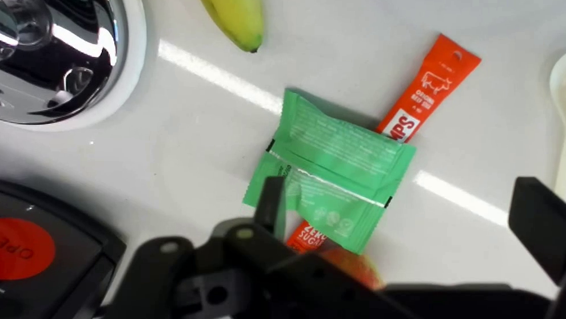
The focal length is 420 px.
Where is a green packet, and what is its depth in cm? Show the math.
Location: (341, 162)
Opposite edges: (268, 147), (389, 202)
Apparent span = sqrt((389 - 268)^2 + (202 - 147)^2) = 133 px
Real span ≈ 9.5 cm
Depth = focal length * real span / apparent span = 420 * 9.5 / 133 = 30.0 cm
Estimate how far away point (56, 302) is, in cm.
25.1
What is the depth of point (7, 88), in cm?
26.0
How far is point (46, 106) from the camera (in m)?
0.267
